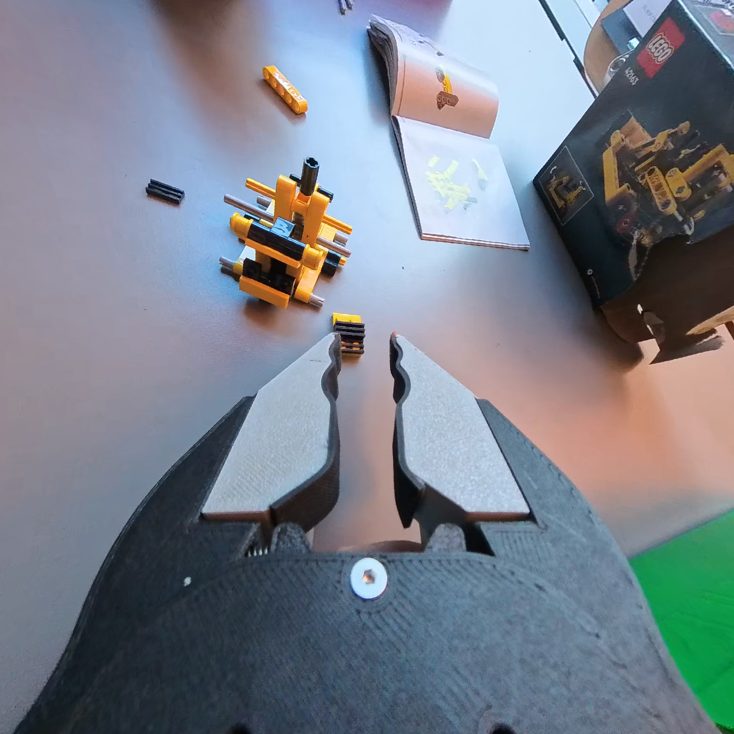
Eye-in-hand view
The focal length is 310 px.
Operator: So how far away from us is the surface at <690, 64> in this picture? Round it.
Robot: around 18 cm
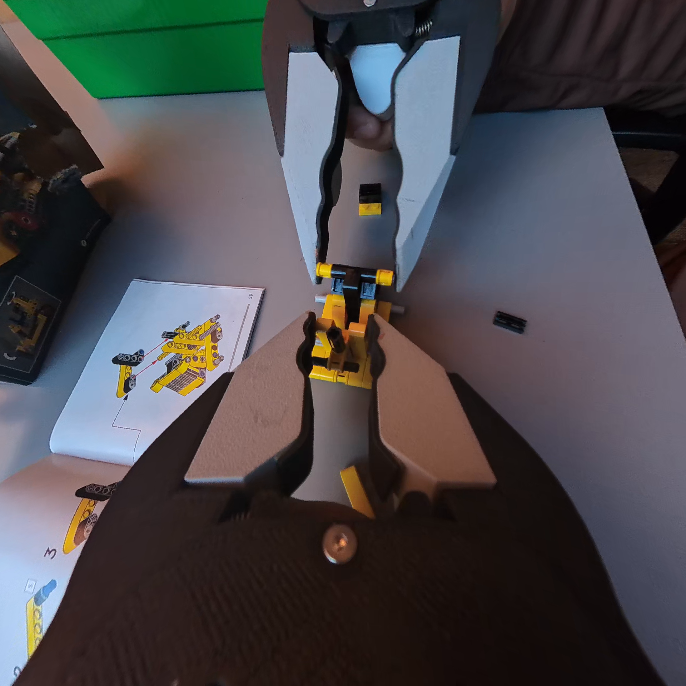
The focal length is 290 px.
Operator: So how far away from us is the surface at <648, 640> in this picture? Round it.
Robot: around 11 cm
